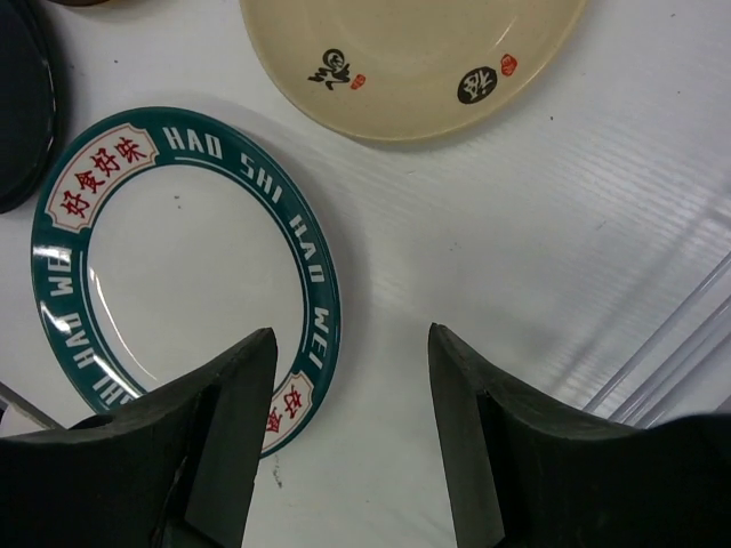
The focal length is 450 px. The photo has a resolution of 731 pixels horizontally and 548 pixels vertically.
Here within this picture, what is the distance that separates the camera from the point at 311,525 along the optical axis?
275mm

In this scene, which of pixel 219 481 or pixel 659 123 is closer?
pixel 219 481

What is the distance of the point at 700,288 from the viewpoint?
0.186m

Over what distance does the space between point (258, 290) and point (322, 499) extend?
0.131m

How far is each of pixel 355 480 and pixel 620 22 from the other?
25.5 cm

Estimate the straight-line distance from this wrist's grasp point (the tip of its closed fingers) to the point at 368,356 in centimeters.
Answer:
9.3

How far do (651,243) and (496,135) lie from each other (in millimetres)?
80

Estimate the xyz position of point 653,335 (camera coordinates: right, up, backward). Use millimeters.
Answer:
(125, -25, -195)

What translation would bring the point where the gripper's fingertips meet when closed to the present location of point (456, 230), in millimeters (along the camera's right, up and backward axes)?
(47, 41, -63)

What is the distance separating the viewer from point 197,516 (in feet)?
0.270

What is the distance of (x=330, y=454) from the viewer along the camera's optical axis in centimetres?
26.0

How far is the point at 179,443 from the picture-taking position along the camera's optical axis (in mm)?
75

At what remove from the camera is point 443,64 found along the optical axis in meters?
0.195

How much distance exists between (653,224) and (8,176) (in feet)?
1.190

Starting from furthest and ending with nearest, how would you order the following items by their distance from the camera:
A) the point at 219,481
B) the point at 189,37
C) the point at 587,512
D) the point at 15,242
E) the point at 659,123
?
the point at 15,242 > the point at 189,37 > the point at 659,123 > the point at 219,481 > the point at 587,512

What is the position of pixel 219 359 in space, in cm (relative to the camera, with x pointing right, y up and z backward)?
(-3.7, -2.1, -11.3)

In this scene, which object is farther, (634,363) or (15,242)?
(15,242)

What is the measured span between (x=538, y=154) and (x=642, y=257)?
62 mm

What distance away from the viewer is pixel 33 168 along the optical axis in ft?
0.898

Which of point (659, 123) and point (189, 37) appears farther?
point (189, 37)

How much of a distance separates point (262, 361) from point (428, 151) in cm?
12.8

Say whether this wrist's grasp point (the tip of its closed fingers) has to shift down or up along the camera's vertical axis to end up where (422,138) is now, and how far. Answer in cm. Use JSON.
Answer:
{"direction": "up", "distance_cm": 7.9}

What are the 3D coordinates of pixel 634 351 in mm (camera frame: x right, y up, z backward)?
(118, -33, -199)

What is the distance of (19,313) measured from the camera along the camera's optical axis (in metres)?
0.315

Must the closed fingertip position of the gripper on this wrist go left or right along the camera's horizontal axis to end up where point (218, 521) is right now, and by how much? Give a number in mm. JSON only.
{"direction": "left", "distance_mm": 26}

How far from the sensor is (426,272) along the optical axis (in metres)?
0.220

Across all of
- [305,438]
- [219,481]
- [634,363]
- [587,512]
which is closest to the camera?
[587,512]
